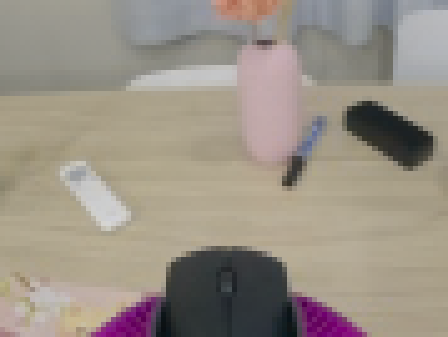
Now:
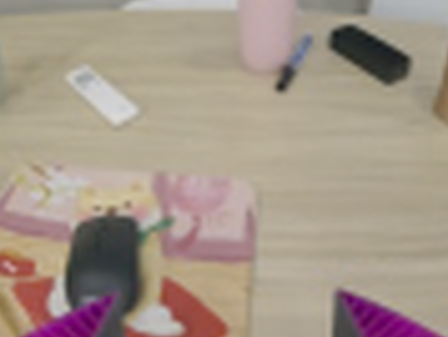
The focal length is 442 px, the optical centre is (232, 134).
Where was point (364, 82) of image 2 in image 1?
[384, 169]
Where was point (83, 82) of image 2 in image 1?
[75, 179]
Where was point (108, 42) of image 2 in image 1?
[107, 129]
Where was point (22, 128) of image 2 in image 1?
[12, 230]
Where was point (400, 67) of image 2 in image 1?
[423, 148]
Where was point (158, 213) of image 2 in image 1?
out of view
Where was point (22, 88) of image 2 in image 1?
[16, 182]
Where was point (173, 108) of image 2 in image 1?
[169, 210]
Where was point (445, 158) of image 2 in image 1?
out of view
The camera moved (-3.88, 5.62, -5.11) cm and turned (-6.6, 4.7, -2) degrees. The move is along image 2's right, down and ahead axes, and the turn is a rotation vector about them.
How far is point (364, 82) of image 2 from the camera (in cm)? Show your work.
In image 1: (384, 169)
Lens distortion: too large to triangulate
Estimated depth ~ 57.1 cm
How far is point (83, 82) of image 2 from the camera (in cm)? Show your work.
In image 1: (75, 179)
Lens distortion: too large to triangulate
Estimated depth ~ 55.4 cm
